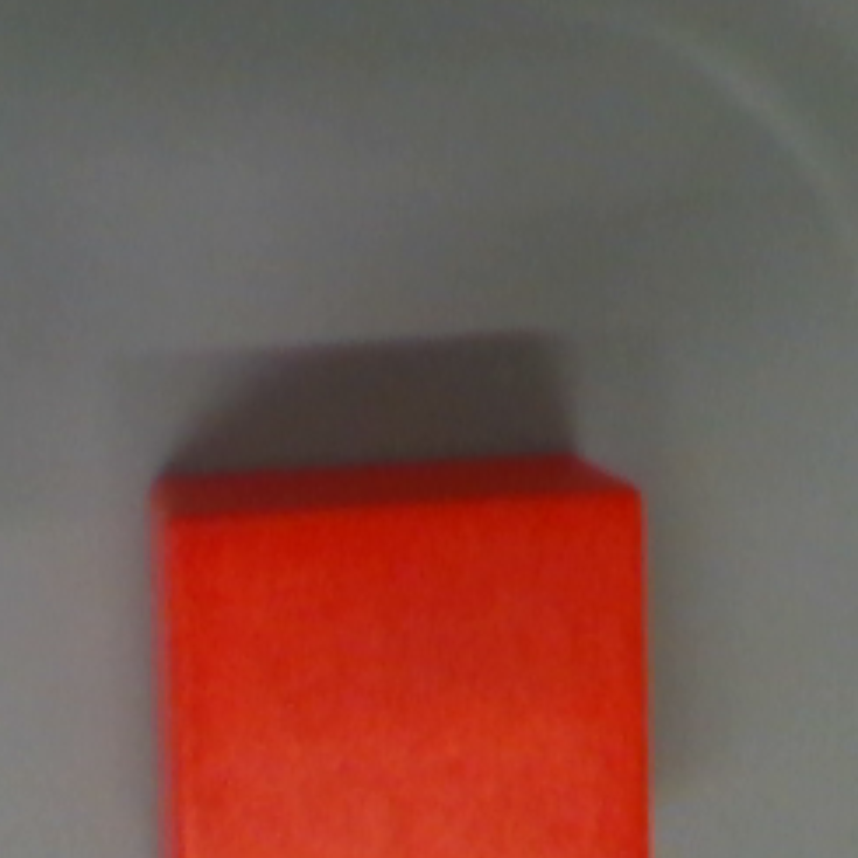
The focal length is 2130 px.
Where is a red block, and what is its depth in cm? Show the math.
Position in the image: (404, 646)
Edge pixels: (168, 725), (641, 705)
Apparent size = sqrt((641 - 168)^2 + (725 - 705)^2) = 473 px
Physical size: about 4.3 cm
Depth = focal length * physical size / apparent size = 2130 * 4.3 / 473 = 19.4 cm
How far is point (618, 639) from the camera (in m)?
0.20
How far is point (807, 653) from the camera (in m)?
0.22
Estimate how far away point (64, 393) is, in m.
0.21
